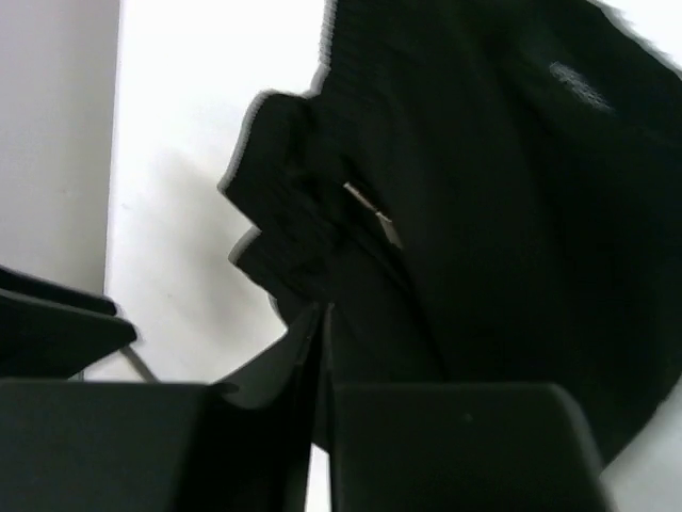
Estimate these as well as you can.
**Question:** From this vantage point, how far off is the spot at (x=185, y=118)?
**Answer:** 14.8 inches

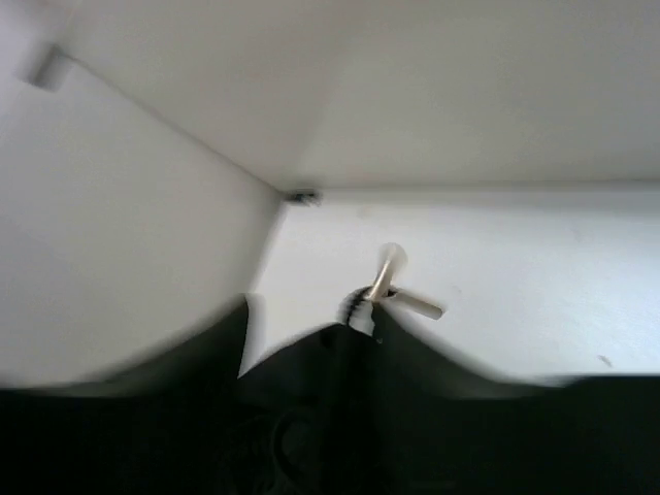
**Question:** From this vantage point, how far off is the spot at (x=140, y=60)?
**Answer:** 22.1 inches

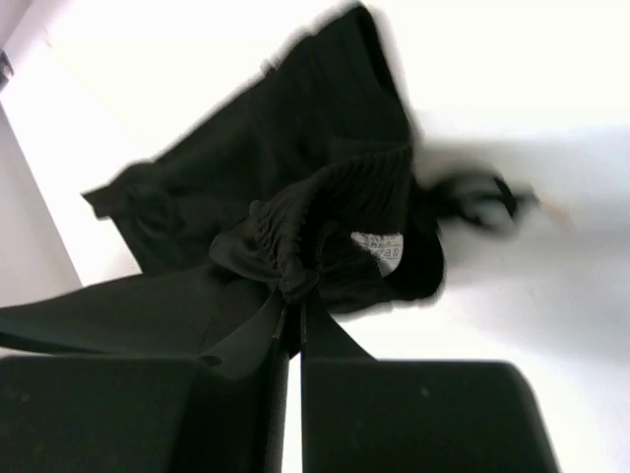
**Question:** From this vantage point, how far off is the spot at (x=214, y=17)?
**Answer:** 11.8 inches

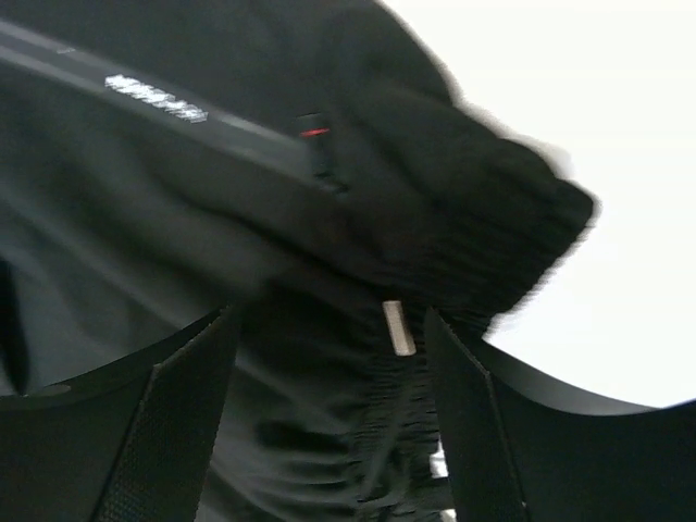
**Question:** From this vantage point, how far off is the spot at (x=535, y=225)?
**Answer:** 4.8 inches

